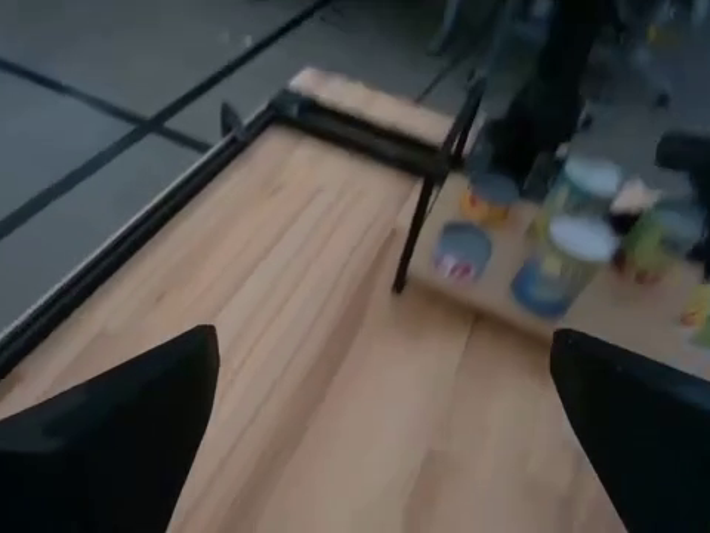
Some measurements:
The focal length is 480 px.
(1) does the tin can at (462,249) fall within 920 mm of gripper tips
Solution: Yep
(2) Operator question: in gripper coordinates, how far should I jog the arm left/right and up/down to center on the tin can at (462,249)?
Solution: Right 109 mm, down 101 mm
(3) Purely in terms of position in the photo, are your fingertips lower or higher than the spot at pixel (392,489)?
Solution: Higher
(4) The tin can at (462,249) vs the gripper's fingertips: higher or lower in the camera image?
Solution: Higher
